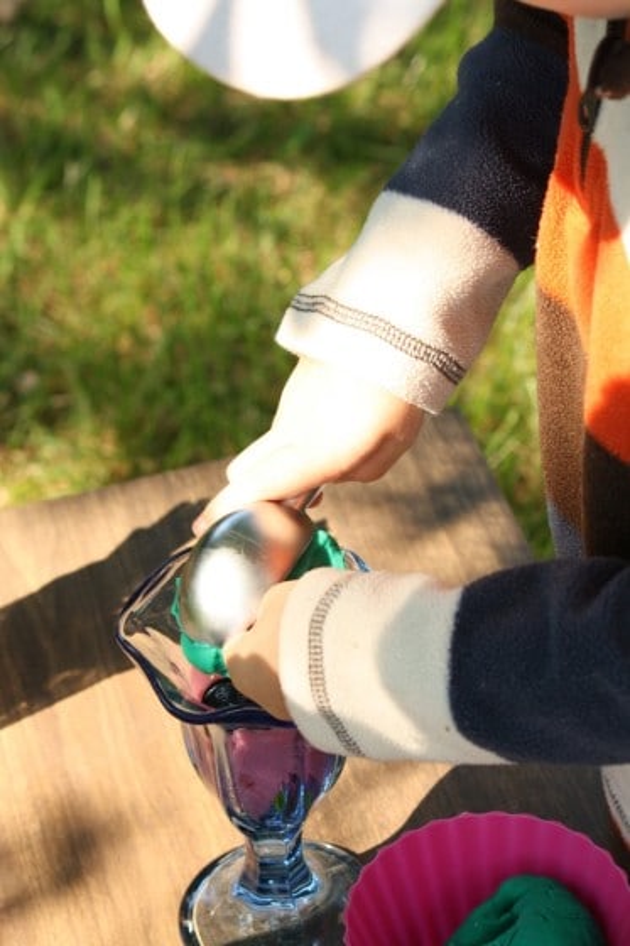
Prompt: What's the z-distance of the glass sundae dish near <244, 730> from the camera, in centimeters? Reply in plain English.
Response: The estimated depth of the glass sundae dish near <244, 730> from the camera is 94.0 cm.

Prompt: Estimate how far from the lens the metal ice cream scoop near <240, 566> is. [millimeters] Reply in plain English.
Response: The z-distance from the camera to the metal ice cream scoop near <240, 566> is 942 mm.

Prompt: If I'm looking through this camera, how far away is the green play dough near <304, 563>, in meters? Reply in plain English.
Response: In camera coordinates, the green play dough near <304, 563> has a depth of 0.975 m.

